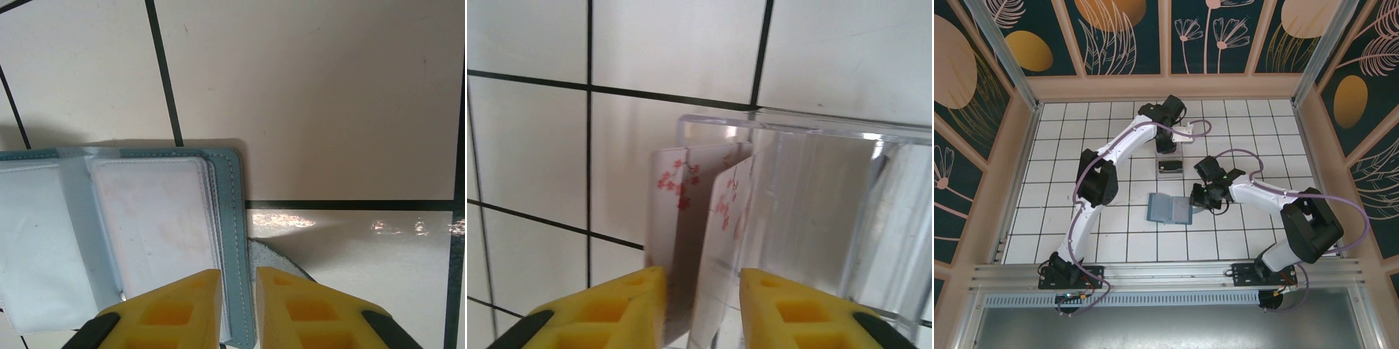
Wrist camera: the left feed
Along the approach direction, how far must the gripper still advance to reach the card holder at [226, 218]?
34mm
